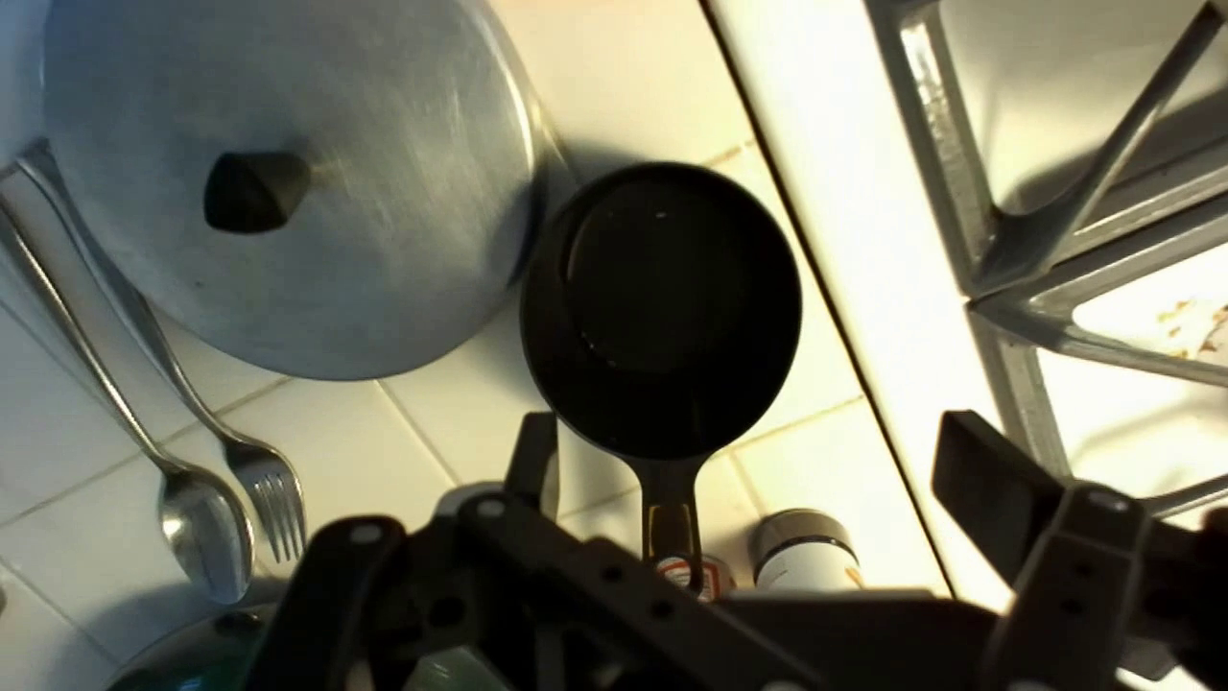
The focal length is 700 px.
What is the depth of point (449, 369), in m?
0.28
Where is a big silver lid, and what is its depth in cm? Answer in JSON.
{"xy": [393, 202], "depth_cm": 22.2}
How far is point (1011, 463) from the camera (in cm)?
13.0
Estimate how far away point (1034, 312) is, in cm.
26.5
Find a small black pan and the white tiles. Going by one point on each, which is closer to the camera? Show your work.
Small black pan: at (662, 312), depth ≈ 26.5 cm
White tiles: at (350, 436), depth ≈ 29.9 cm
Compare the depths: 26.5 < 29.9
Closer to the camera: small black pan
